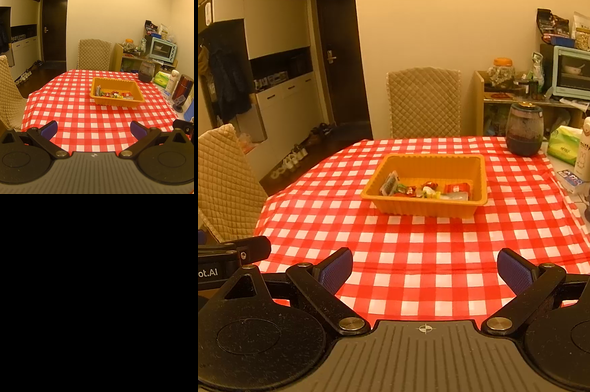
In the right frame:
How long is it, the orange plastic tray at column 469, row 205? In cm, please. A rough figure will do. Write numbers in words.

Twenty-eight centimetres

What's the camera depth reading for the orange plastic tray at column 469, row 205? In cm, please. A rough figure will do. Write numbers in words.

Fifty centimetres

